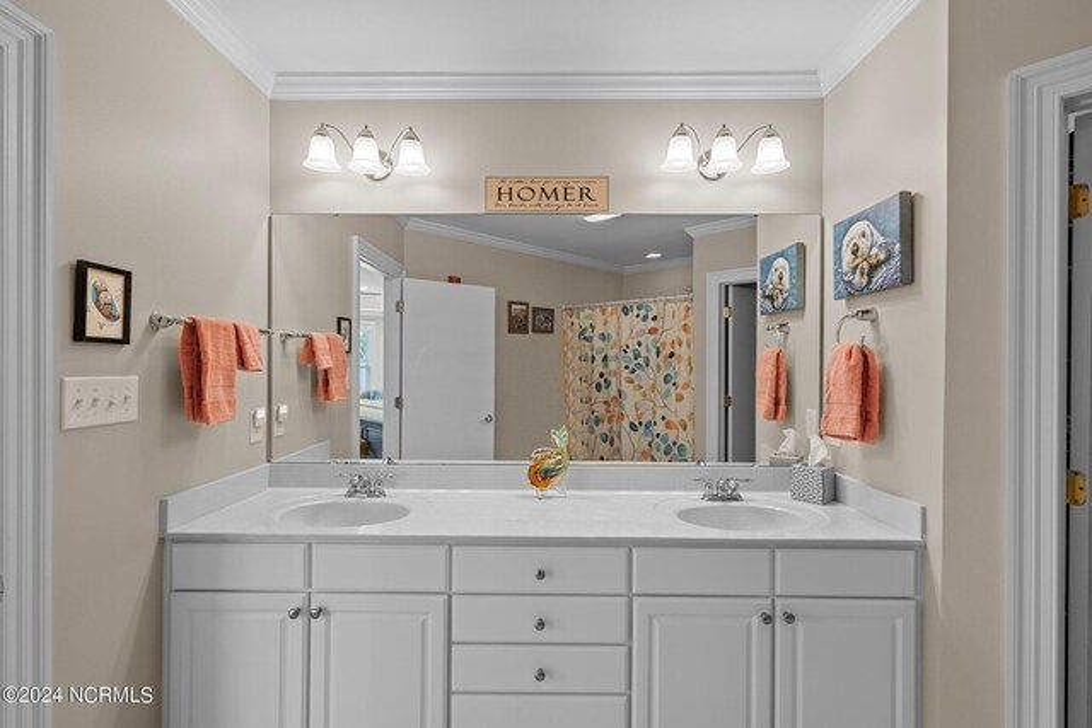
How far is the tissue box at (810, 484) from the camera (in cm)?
202.1
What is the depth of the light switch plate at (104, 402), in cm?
139.6
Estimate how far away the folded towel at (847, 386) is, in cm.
179.2
